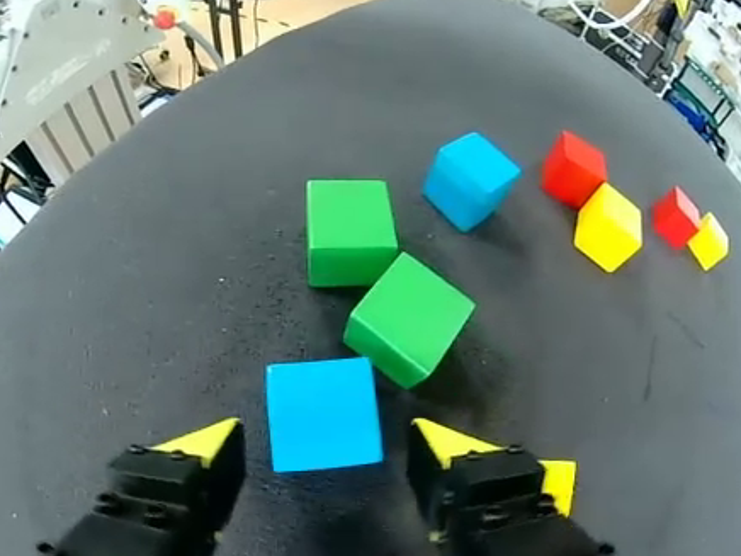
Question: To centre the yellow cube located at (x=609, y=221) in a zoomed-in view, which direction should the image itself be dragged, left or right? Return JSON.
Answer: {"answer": "left"}

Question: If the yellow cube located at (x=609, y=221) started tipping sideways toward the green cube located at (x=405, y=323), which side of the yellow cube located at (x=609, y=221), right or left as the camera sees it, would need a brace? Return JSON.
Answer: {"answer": "left"}

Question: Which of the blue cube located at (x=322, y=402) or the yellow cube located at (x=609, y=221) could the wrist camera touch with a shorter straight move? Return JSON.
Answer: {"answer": "the blue cube"}

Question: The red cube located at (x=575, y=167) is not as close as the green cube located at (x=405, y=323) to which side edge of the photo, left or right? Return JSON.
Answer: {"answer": "left"}

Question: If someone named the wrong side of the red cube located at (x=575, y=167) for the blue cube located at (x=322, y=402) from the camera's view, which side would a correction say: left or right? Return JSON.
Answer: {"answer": "left"}

